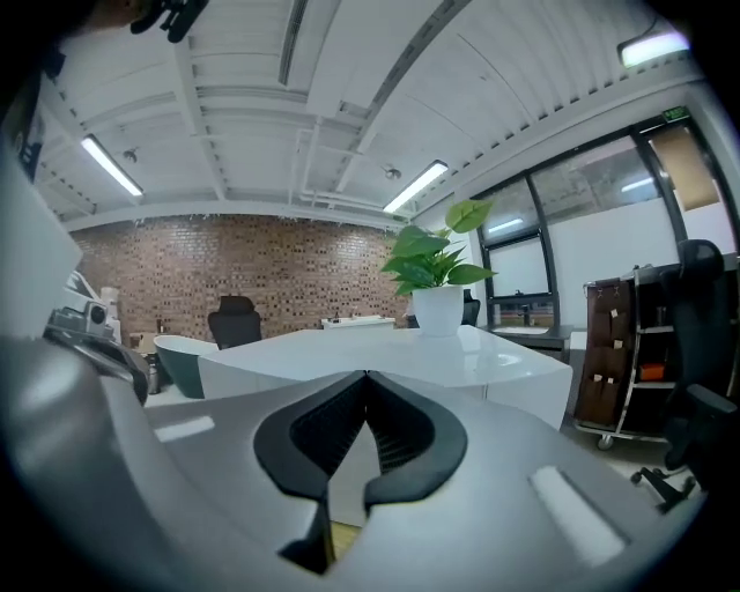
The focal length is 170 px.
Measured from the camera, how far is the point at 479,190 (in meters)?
2.26

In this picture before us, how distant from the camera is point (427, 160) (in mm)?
2031

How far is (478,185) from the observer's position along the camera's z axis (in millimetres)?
2170

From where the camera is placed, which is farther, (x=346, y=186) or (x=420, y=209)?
(x=420, y=209)

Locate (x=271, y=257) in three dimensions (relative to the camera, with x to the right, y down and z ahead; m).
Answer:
(-1.483, -0.519, 2.451)

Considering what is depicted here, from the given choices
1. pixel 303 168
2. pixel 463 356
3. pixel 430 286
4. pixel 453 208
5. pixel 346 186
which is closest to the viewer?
pixel 463 356

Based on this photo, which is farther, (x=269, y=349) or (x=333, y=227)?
(x=333, y=227)

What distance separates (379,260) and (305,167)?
1.99m

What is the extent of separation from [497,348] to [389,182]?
2974mm

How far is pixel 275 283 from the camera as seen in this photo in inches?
96.67

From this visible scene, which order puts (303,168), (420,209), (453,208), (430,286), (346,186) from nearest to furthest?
1. (453,208)
2. (430,286)
3. (303,168)
4. (346,186)
5. (420,209)

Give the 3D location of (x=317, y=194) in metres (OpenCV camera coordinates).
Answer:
(-0.740, -1.394, 2.299)

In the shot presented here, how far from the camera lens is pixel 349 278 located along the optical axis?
2.98m

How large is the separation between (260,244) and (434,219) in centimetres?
294.6

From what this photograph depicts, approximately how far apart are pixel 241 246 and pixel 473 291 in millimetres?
3487

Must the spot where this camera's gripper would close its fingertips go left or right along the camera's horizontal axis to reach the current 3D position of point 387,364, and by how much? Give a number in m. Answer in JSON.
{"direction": "right", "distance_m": 0.028}

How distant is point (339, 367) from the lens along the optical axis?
0.18 metres

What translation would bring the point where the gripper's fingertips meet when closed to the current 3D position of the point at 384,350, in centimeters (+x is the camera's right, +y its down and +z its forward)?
(2.9, 2.9, 12.9)

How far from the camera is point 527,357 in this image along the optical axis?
0.15 metres

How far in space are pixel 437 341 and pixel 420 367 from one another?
0.11m

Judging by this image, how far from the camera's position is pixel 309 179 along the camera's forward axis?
2.36 m

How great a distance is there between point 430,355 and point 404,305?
10.644 ft

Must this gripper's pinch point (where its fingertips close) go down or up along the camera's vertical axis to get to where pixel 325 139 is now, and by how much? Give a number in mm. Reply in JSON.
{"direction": "up", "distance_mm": 1845}

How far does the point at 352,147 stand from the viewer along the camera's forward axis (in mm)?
1809

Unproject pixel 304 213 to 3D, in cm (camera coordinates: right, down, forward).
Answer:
(-103.9, -126.9, 262.8)

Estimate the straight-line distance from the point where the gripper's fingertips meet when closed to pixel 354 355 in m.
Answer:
0.12

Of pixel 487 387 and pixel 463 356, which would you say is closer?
pixel 487 387
